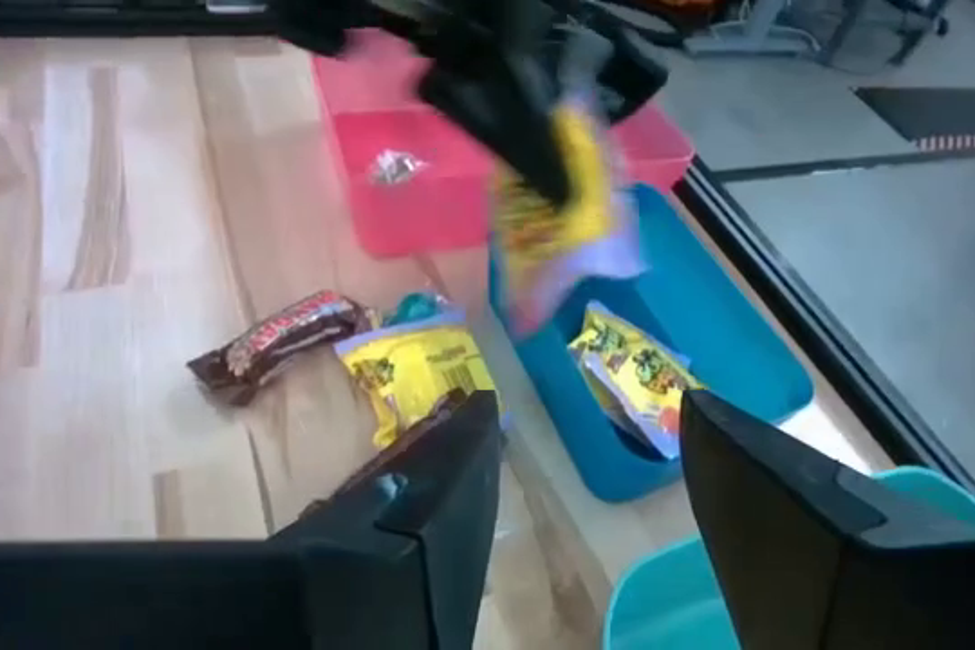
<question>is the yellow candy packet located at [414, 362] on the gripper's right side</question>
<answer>no</answer>
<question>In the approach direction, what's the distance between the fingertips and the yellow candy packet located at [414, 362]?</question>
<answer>8.2 in or so.</answer>
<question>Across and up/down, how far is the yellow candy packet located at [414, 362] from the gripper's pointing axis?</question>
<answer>The gripper should go 3.4 in left and 3.3 in down.</answer>
